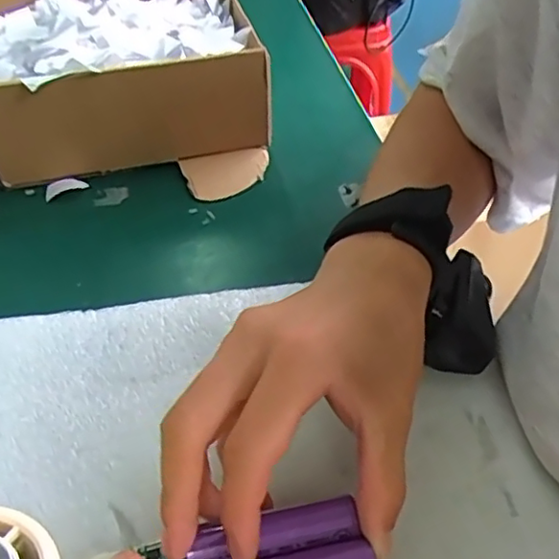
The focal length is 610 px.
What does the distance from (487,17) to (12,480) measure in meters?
0.311

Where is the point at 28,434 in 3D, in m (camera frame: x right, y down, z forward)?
(-0.117, 0.073, 0.279)

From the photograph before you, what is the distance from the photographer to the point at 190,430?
0.685 ft

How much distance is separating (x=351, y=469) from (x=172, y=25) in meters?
0.378

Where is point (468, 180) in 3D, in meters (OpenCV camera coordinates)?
(0.109, -0.056, 0.362)

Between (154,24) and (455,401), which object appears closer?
(455,401)

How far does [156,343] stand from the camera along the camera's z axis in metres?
0.318

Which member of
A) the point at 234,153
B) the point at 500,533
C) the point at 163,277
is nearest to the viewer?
the point at 500,533

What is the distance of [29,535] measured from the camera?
19.2 cm

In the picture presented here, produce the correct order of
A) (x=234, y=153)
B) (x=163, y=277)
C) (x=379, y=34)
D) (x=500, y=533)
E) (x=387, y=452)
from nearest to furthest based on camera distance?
(x=387, y=452) < (x=500, y=533) < (x=163, y=277) < (x=234, y=153) < (x=379, y=34)

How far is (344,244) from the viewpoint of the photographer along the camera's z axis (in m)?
0.288

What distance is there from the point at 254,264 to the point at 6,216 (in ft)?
0.561

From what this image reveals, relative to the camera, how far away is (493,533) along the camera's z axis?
0.243 m

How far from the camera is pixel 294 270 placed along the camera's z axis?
409mm

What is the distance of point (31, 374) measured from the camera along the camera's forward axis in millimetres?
304

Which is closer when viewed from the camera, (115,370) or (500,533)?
(500,533)

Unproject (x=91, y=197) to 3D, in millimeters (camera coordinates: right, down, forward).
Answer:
(-130, -55, 436)

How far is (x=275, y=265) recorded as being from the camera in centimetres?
41.0

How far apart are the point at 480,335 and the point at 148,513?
0.174 metres

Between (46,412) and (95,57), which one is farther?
(95,57)

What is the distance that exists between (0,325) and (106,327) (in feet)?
0.184

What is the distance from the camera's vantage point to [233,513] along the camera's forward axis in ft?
0.647

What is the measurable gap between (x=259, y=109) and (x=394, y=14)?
116.1 cm
